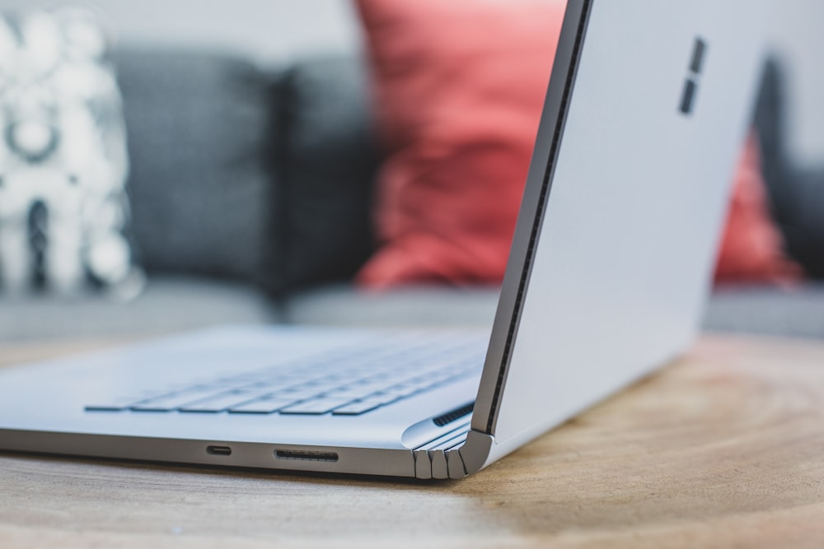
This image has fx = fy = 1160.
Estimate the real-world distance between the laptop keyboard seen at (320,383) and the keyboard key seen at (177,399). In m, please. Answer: 0.058 m.
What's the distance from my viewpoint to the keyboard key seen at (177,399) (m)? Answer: 0.457 m.
